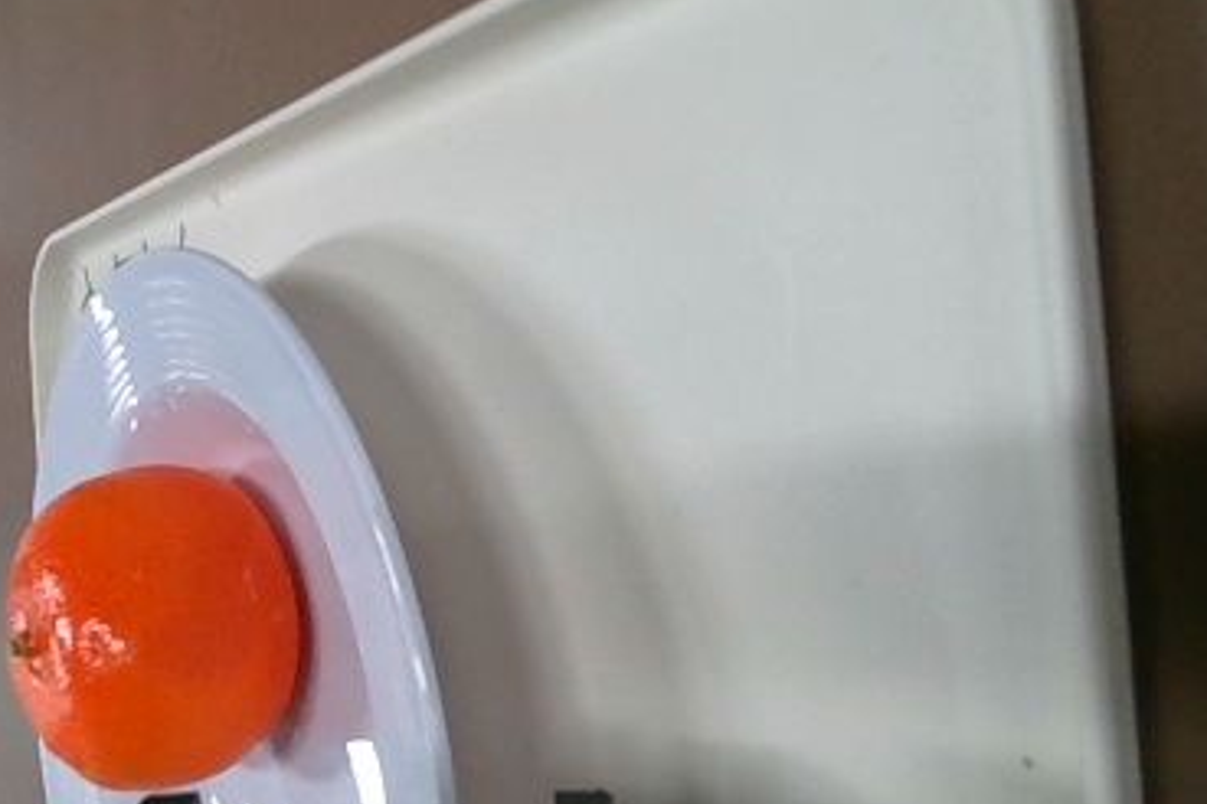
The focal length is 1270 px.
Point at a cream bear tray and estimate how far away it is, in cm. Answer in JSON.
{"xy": [780, 256], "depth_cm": 17.9}
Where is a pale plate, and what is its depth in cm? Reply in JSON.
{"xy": [377, 681], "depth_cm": 22.5}
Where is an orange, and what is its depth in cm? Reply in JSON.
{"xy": [158, 622], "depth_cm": 26.8}
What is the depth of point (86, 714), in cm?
26.9
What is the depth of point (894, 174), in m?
0.163
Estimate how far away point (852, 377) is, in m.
0.170
